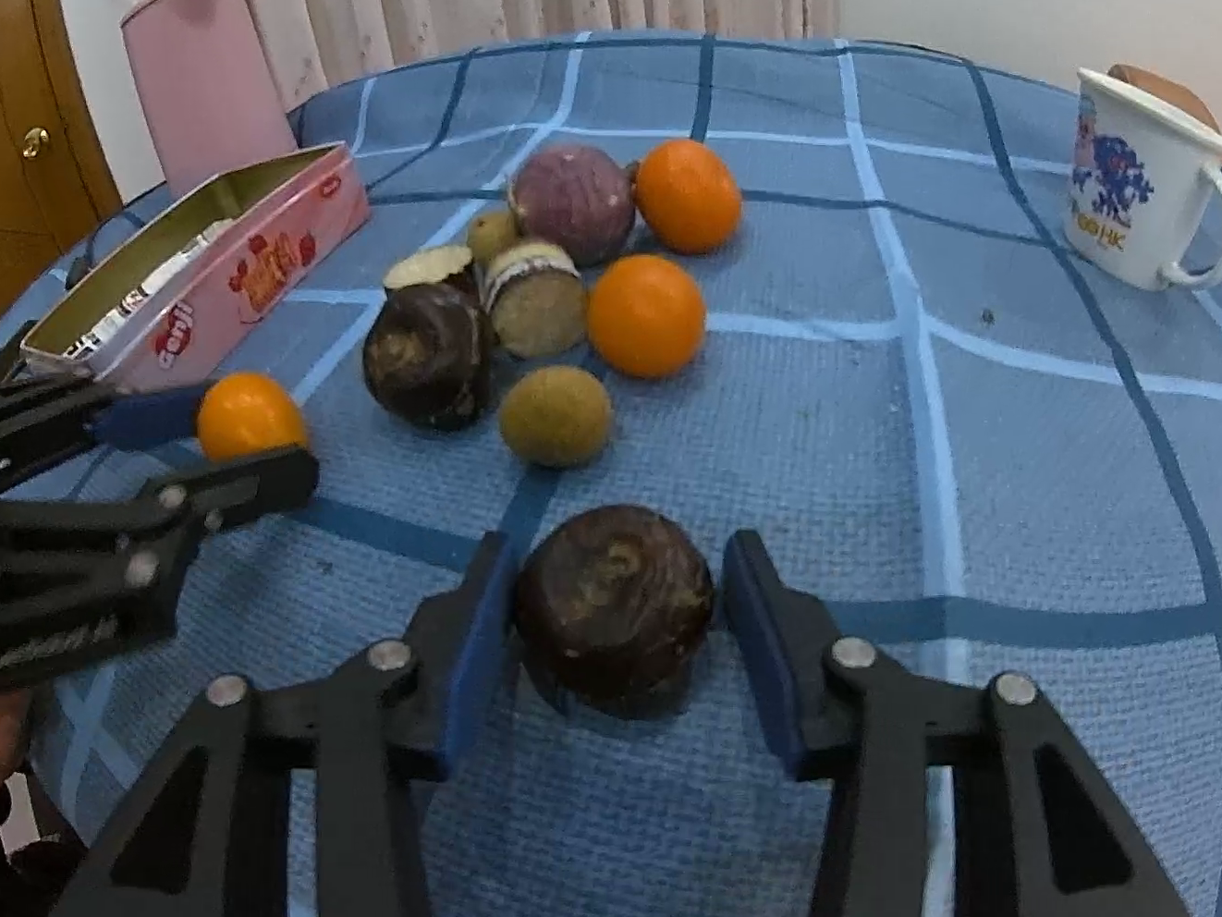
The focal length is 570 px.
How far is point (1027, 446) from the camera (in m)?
0.137
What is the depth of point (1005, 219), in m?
0.240
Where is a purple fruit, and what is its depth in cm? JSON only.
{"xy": [568, 196], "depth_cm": 19.6}
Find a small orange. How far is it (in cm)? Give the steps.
Position in the image: (645, 309)
Opposite edges: (640, 377), (651, 255)
Apparent span = √((651 − 640)² + (377 − 255)²) = 122 px
Real span ≈ 3.7 cm
Distance from the camera = focal length × real span ÷ apparent span = 570 × 3.7 ÷ 122 = 17.3 cm
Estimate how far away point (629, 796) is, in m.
0.090
